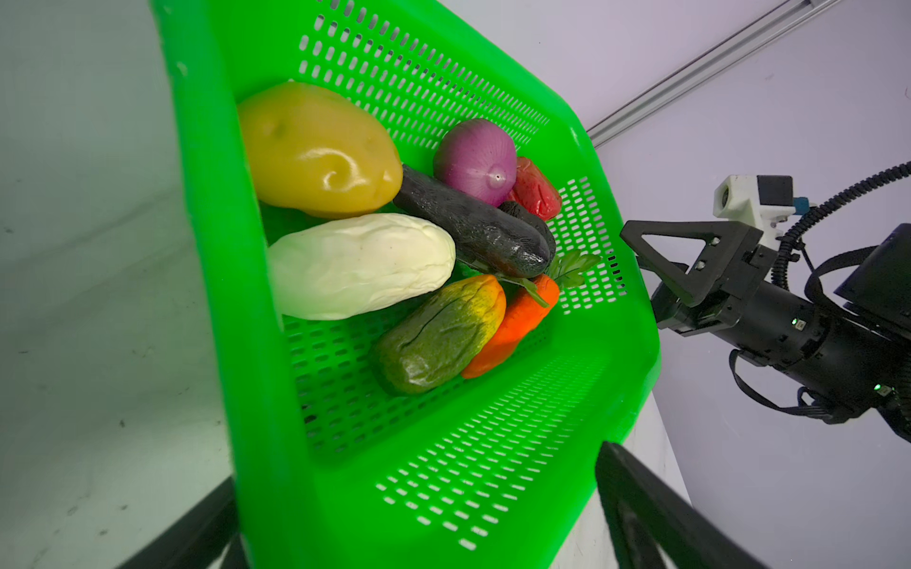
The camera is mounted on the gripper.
Q: To get the carrot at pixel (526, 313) farther from the gripper, should someone slide it left or right in the camera image?
A: right
Q: Starting a slow downward pan at the top of the picture, which would a viewer see before the other: the purple onion or the carrot?
A: the purple onion
